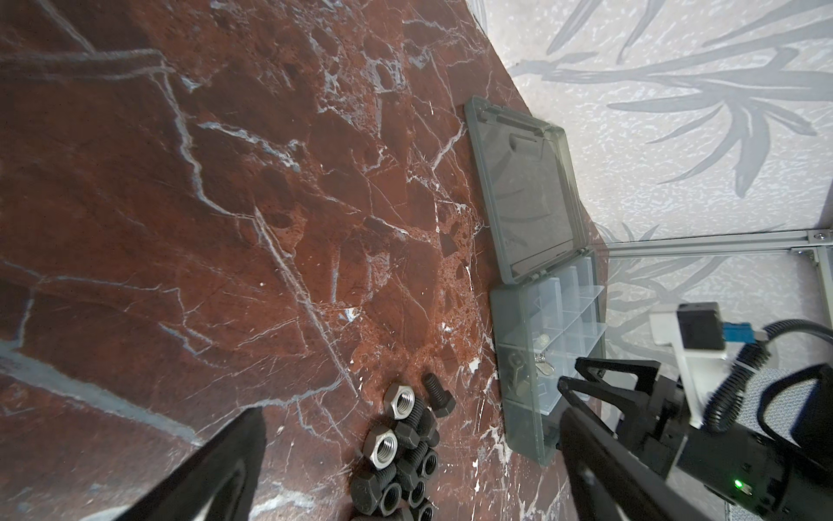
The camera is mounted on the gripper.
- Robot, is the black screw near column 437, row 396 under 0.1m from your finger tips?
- no
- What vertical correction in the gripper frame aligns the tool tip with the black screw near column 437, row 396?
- down: 0.133m
